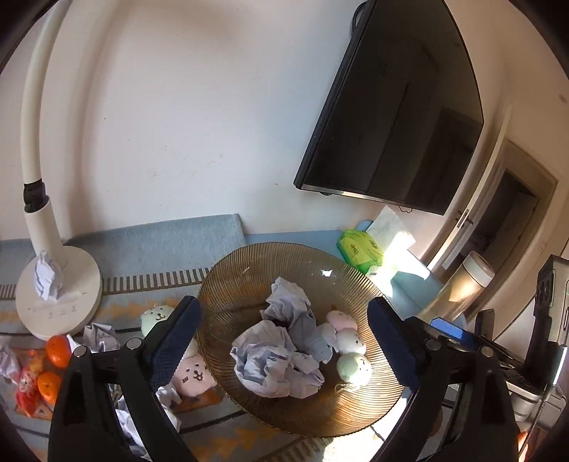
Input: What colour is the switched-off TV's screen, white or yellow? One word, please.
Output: Black.
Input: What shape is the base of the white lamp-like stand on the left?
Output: The base is a round, flat disc.
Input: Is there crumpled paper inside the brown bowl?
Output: Yes, there are crumpled pieces of paper in the bowl.
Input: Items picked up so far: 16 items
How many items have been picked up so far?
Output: 16 items so far.
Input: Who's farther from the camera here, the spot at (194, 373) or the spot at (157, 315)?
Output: The spot at (157, 315).
